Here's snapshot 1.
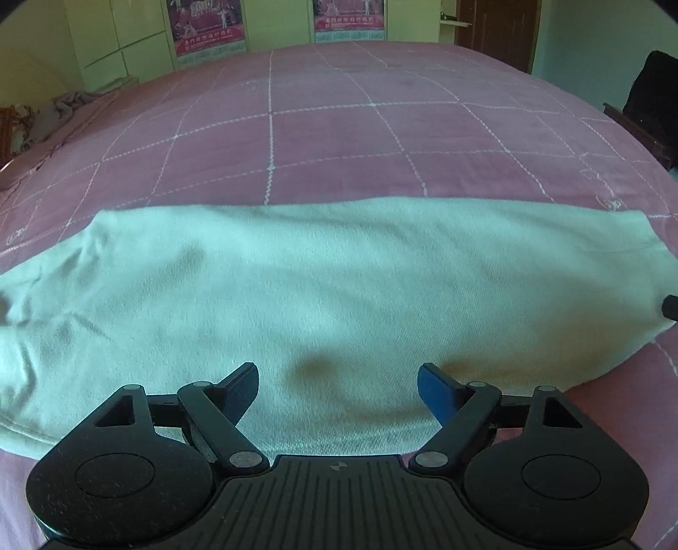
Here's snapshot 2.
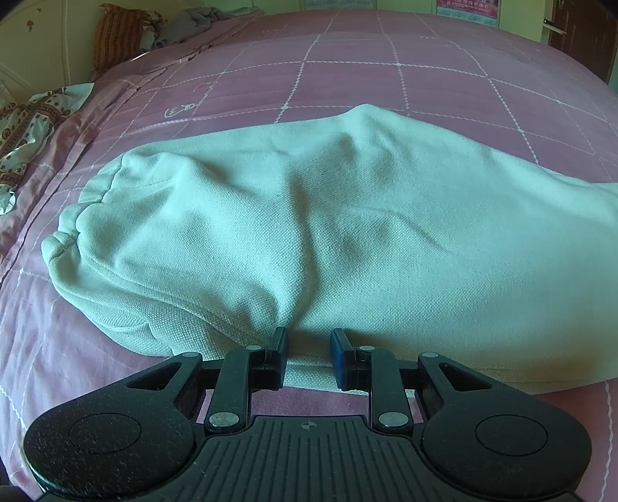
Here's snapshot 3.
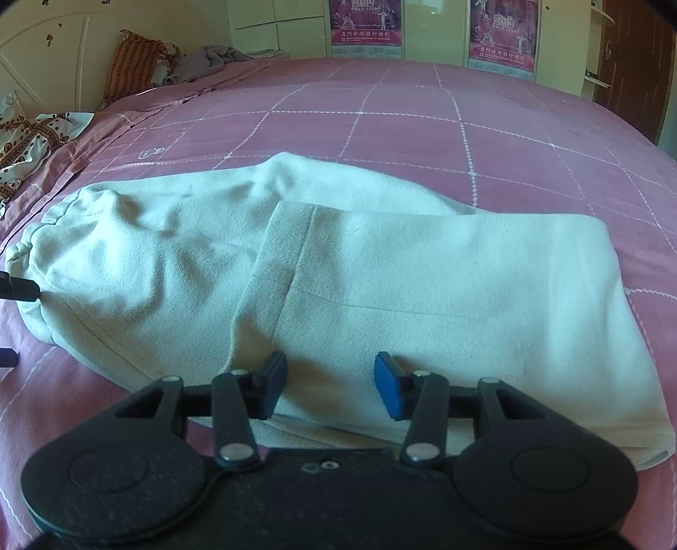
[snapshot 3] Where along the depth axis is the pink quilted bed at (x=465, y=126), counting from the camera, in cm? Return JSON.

{"answer_cm": 37.6}

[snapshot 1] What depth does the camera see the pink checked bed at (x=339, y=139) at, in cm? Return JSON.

{"answer_cm": 35.9}

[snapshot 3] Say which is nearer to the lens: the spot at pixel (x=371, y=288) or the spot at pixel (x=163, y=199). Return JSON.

{"answer": "spot at pixel (x=371, y=288)"}

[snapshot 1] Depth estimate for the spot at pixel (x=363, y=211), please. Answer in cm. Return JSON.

{"answer_cm": 25.6}

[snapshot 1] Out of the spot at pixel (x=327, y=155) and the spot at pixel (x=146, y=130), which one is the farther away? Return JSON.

{"answer": "spot at pixel (x=146, y=130)"}

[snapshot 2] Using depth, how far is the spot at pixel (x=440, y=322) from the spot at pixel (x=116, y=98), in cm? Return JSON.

{"answer_cm": 70.4}

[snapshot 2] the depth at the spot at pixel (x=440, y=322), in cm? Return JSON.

{"answer_cm": 15.1}

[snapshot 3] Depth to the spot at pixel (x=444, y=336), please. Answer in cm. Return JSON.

{"answer_cm": 14.1}

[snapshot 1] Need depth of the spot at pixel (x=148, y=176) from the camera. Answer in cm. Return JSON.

{"answer_cm": 35.1}

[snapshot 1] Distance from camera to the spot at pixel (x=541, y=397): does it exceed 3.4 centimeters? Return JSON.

{"answer": true}

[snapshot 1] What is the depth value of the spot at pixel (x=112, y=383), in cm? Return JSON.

{"answer_cm": 17.6}

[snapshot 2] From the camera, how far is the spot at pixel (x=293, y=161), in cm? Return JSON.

{"answer_cm": 20.8}

